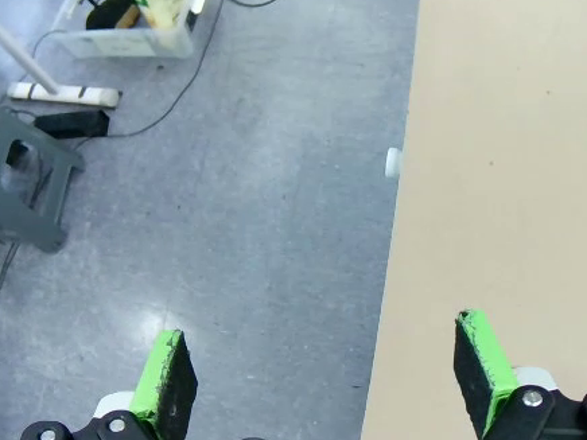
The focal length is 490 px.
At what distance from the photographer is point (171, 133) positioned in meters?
1.532

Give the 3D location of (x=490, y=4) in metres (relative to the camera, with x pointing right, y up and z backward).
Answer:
(0.197, 0.219, -0.433)

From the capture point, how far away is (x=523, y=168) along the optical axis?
0.384 meters

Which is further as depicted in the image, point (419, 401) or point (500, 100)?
point (500, 100)

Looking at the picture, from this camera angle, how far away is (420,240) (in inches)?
15.09

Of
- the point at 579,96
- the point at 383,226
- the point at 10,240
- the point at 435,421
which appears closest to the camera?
the point at 435,421

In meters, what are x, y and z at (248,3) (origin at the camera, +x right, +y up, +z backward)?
(-0.174, 0.769, -1.622)

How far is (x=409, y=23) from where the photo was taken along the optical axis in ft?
4.863

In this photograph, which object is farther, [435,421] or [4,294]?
[4,294]

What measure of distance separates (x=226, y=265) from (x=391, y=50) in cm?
83.7

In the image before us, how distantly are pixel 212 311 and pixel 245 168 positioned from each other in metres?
0.429

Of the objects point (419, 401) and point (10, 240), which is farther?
point (10, 240)

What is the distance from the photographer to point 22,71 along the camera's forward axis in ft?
6.012

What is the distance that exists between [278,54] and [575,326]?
1.380m

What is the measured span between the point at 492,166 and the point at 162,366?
34.8 cm

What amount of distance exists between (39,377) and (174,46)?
1.189m

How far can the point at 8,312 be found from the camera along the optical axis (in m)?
1.491

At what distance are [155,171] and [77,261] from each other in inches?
15.42

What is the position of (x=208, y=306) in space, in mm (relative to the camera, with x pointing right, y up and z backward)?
(-244, -243, -1354)

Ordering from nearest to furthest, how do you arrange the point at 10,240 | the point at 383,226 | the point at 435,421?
the point at 435,421 < the point at 383,226 < the point at 10,240

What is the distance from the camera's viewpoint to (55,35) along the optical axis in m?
1.591

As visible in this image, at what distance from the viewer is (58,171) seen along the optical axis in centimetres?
149.8

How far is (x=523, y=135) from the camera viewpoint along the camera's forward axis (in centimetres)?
39.2
